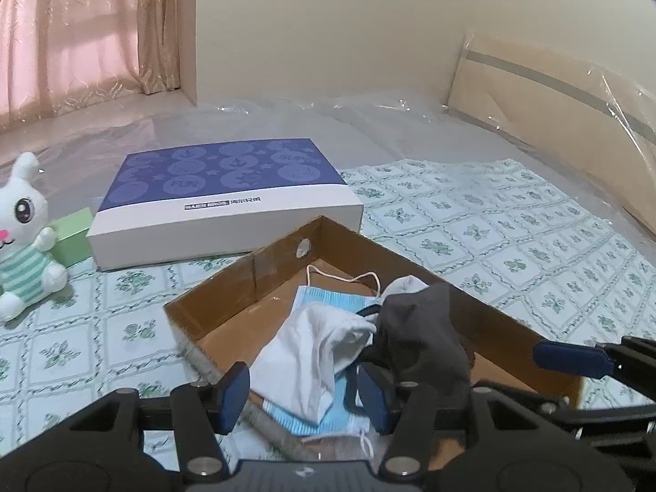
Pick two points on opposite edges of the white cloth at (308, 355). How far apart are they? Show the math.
Actual span ≈ 9.5 cm
Edges: (278, 406), (337, 308)
Apparent span = √((337 − 278)² + (406 − 308)²) = 114 px
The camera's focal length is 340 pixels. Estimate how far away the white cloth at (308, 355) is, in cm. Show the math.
Depth = focal length × actual span ÷ apparent span = 340 × 9.5 ÷ 114 = 28.3 cm
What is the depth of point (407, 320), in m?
0.227
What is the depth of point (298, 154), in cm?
54.0
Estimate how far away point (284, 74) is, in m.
1.084
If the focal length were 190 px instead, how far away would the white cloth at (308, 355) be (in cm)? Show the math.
Depth = focal length × actual span ÷ apparent span = 190 × 9.5 ÷ 114 = 15.8 cm
